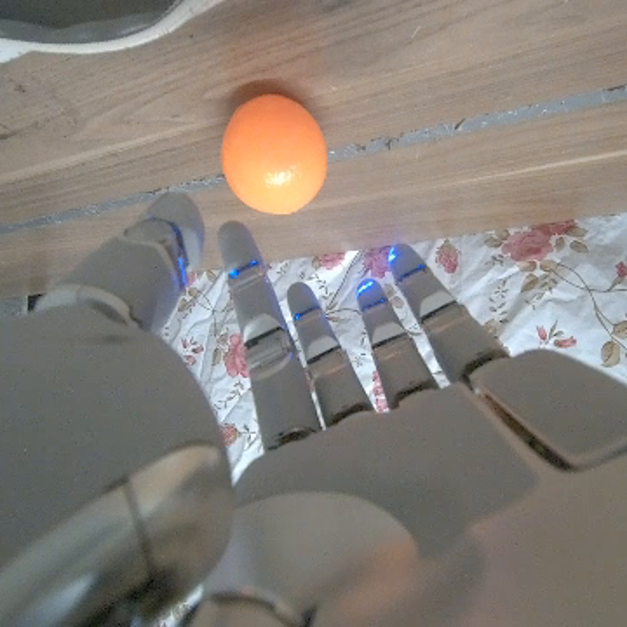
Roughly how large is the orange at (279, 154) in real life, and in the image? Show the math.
Real size ≈ 7.0 cm
Opposite edges: (222, 154), (326, 154)
Apparent size = 326 - 222 = 104 px
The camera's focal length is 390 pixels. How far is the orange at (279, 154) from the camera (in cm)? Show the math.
Distance = focal length × real size / apparent size = 390 × 7.0 / 104 = 26.2 cm
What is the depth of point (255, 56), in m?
0.242
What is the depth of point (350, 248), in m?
0.593
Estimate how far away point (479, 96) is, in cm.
28.5
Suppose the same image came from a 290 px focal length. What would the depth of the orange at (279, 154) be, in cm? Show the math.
Distance = focal length × real size / apparent size = 290 × 7.0 / 104 = 19.5 cm
